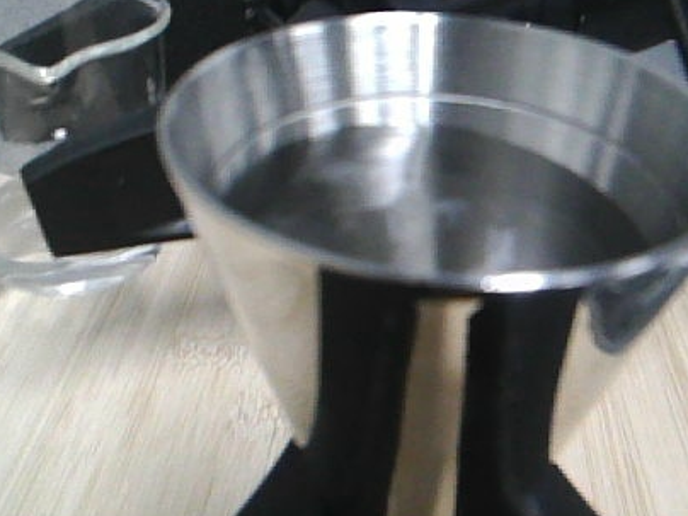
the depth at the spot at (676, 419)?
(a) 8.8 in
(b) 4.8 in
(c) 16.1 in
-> a
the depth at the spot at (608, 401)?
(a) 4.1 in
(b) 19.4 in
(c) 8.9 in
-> c
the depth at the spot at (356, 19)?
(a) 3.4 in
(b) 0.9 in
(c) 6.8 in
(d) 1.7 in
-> a
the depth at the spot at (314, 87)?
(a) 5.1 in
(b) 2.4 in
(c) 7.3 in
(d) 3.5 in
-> d
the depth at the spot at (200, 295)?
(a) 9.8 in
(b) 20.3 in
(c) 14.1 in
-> a
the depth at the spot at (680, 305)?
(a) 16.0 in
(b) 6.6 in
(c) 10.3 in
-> c
